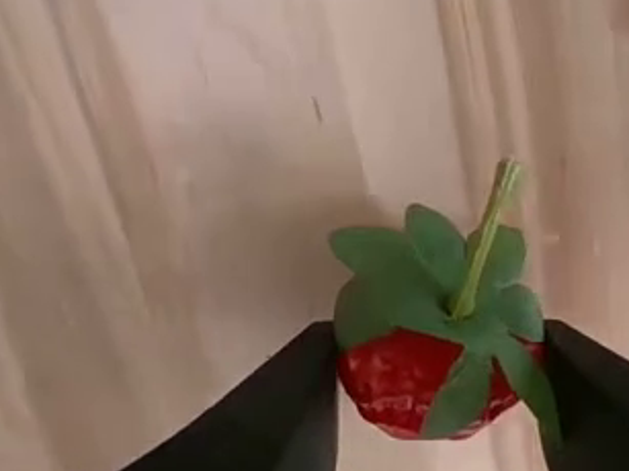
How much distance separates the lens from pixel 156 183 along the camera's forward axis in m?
0.12

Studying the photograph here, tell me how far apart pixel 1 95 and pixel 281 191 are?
0.164 feet

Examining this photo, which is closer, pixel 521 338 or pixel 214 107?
pixel 521 338

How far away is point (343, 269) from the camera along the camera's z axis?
11.8cm

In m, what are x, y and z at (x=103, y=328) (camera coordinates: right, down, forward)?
(-0.039, 0.017, 0.128)

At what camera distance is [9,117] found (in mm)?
119

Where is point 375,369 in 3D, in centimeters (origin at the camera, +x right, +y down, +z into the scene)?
(0.9, 1.8, 9.0)

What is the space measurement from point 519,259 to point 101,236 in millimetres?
73

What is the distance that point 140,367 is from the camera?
12.9cm

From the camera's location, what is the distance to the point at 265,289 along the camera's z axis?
12.1cm

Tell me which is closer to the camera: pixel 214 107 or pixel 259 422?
pixel 259 422

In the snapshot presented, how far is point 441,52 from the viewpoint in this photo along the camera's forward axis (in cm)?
10.6

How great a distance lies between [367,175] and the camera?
11.3 cm

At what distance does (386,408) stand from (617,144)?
0.06m

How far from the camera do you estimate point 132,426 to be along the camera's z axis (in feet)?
0.44

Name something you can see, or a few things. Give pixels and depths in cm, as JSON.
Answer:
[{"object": "red strawberry", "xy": [429, 369], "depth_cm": 8.9}]

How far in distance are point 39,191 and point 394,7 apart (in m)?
0.07

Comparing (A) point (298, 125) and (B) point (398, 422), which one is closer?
(B) point (398, 422)
